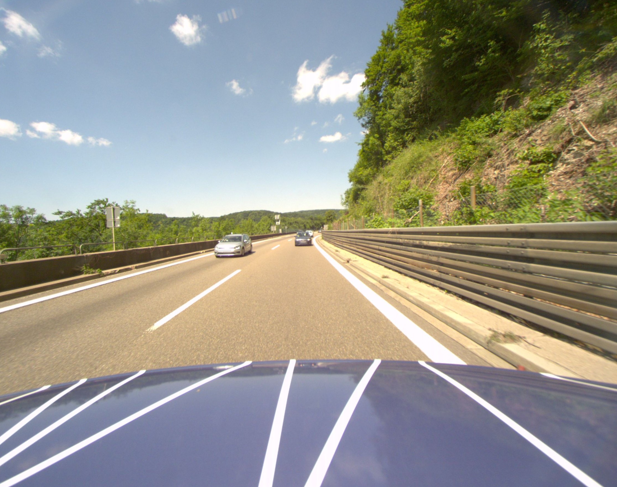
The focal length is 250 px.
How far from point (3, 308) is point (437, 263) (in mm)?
10136

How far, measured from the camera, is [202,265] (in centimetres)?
1255

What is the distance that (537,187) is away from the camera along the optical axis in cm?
639

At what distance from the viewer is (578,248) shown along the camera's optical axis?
9.02ft

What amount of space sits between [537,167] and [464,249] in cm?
446

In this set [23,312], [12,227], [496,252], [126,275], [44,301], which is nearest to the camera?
[496,252]

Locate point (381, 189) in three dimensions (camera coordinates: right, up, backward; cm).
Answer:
(584, 437, -2063)

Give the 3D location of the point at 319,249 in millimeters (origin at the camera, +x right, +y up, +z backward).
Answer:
(823, -476, -22042)

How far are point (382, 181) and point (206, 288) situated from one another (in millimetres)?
17111

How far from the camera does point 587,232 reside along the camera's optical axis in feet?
14.2

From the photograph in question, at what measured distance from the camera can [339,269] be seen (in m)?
10.6

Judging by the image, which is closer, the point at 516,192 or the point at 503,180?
the point at 516,192

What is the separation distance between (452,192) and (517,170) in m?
2.63

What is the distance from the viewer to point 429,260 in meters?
5.70

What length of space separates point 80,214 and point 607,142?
31.0 m

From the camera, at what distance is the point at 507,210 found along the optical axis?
6.77m

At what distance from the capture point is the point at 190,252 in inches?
702

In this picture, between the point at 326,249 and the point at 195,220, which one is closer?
the point at 326,249

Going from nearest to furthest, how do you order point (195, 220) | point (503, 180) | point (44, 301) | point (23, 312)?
point (23, 312) → point (44, 301) → point (503, 180) → point (195, 220)

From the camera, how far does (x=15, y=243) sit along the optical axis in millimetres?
18164

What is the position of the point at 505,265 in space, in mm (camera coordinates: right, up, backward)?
(2705, -298, -3668)

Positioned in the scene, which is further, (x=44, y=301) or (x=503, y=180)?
(x=503, y=180)

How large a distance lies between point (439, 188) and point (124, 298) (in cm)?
1322
